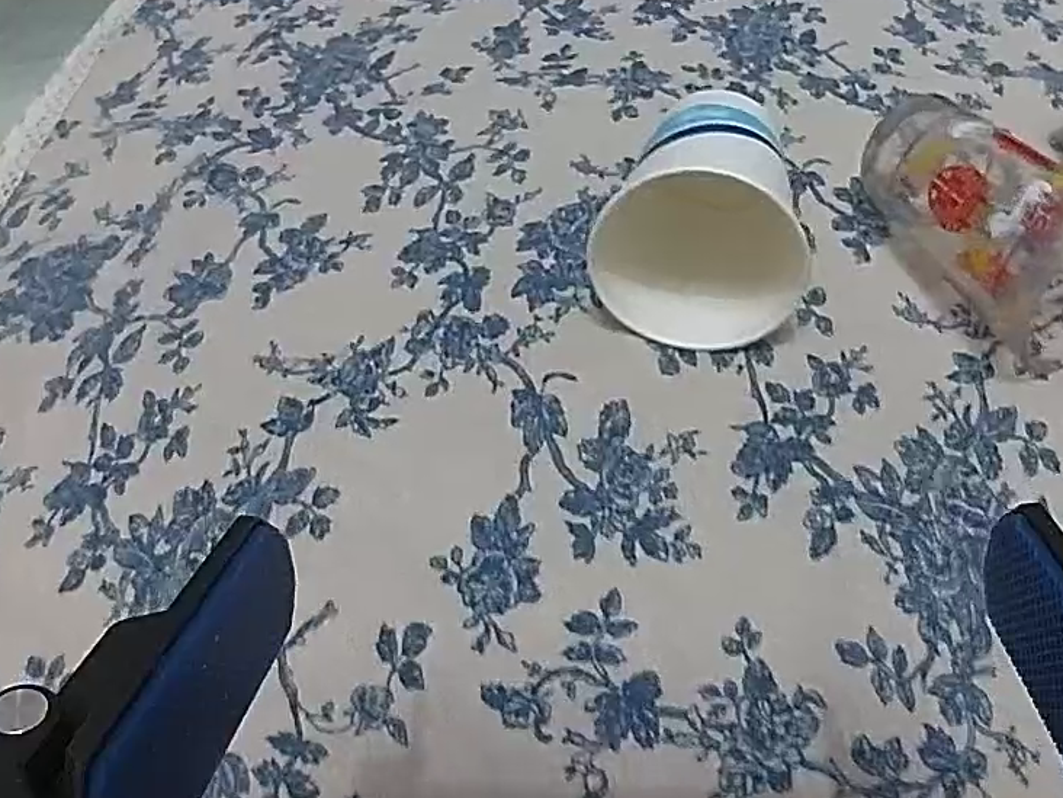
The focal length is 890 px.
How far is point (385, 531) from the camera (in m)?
0.250
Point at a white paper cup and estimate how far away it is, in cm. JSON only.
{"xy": [696, 258], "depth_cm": 29.2}
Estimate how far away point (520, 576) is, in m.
0.241
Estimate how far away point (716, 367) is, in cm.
30.1
